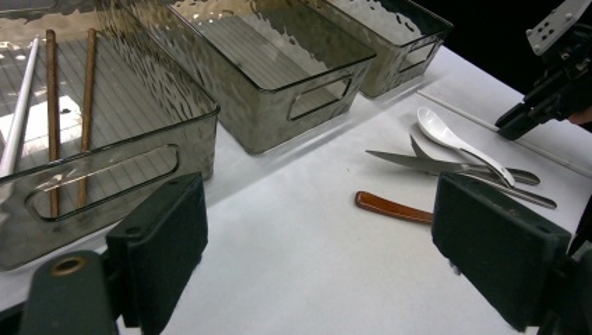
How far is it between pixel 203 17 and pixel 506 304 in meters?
0.465

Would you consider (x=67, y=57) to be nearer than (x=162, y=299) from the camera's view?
No

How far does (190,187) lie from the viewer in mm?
85

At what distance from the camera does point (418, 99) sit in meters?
0.421

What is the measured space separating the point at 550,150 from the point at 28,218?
558mm

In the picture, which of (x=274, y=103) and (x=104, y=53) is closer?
(x=274, y=103)

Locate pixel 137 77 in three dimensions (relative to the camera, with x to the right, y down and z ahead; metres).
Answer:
(-0.167, -0.096, 0.318)

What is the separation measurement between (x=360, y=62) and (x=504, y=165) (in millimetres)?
230

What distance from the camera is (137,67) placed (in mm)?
305

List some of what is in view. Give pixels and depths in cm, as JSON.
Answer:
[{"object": "white chopstick", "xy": [20, 115], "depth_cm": 25.1}]

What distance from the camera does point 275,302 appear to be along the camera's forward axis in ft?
0.688

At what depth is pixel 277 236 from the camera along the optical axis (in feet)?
0.793

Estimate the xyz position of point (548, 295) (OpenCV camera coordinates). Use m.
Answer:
(0.054, 0.027, 0.065)

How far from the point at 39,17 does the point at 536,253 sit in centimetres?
44.1

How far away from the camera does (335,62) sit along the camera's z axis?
0.355 m

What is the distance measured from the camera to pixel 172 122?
292 mm

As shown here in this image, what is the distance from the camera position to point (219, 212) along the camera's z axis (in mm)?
243

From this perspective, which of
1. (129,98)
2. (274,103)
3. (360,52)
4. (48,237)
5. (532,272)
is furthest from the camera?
(360,52)
